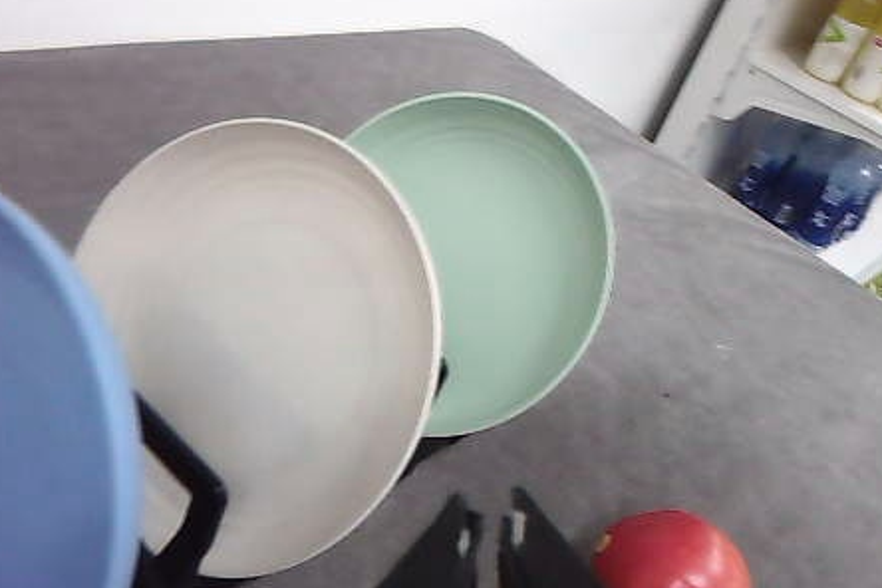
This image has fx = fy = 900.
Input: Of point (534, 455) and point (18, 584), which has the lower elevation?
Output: point (534, 455)
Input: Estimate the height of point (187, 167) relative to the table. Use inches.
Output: 5.3 in
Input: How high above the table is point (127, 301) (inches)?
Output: 2.6 in
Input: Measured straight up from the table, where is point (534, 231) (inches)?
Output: 4.7 in
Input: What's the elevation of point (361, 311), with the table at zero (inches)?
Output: 4.9 in
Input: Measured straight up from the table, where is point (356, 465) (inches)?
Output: 3.4 in
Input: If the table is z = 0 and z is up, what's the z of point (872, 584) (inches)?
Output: 0.0 in
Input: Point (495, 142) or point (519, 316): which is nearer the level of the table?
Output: point (519, 316)
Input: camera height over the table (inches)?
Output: 14.9 in
